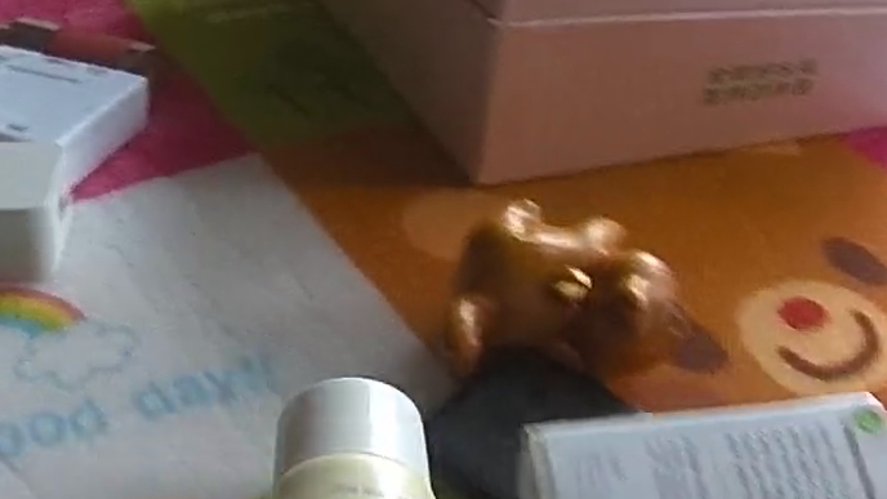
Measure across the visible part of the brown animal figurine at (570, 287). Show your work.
Physical size ≈ 4.9 cm
Edge pixels: (454, 284), (678, 290)
Apparent size = sqrt((678 - 454)^2 + (290 - 284)^2) = 224 px
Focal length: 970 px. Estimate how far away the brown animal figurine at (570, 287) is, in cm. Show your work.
Distance = focal length * physical size / apparent size = 970 * 4.9 / 224 = 21.2 cm
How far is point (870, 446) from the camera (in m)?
0.15
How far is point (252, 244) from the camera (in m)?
0.25
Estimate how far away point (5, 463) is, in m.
0.18
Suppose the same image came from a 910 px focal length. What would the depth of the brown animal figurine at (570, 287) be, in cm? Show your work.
Distance = focal length * physical size / apparent size = 910 * 4.9 / 224 = 19.9 cm
